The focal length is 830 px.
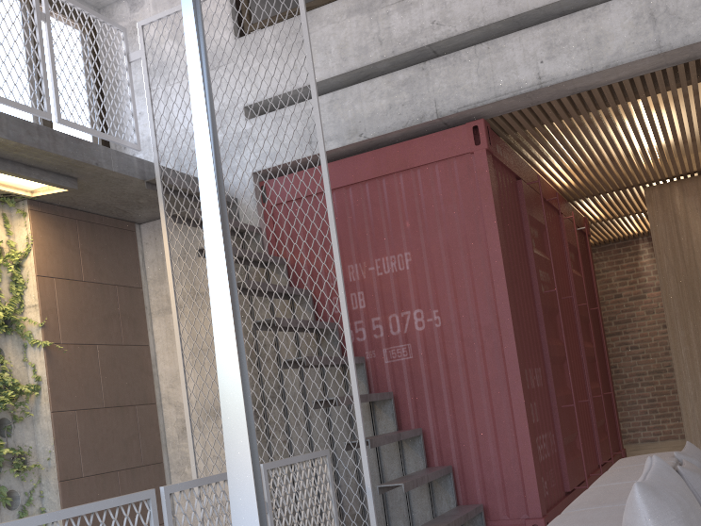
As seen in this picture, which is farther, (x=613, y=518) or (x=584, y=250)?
(x=584, y=250)

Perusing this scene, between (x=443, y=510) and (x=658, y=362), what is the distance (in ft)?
26.2

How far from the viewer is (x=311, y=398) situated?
642 cm

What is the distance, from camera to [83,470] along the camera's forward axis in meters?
5.96

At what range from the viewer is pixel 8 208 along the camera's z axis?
6119mm

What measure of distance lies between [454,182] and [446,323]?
105cm

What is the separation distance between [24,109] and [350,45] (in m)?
2.59

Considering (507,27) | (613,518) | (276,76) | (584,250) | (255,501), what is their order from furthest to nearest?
(584,250), (276,76), (507,27), (613,518), (255,501)

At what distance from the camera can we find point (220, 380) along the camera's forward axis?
7.51 ft

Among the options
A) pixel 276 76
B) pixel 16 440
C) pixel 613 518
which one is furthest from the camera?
pixel 276 76

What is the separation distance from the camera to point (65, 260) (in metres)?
6.29

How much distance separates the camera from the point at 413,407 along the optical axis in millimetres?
6187

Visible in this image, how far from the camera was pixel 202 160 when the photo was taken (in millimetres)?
2390

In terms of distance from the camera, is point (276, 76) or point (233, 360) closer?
point (233, 360)

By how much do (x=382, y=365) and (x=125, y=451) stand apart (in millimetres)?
2163

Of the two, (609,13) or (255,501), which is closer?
(255,501)

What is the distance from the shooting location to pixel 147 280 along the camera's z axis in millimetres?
7184

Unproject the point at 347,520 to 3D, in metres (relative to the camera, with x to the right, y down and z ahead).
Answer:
(-0.02, 1.98, 6.18)

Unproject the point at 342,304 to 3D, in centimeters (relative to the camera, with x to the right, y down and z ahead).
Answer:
(-5, 27, 529)

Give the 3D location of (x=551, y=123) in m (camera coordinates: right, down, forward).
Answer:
(1.60, -1.09, 6.82)

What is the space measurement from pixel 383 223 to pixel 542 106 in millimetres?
1437

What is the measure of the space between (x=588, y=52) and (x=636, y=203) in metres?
5.90

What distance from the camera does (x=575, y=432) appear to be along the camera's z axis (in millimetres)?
7282
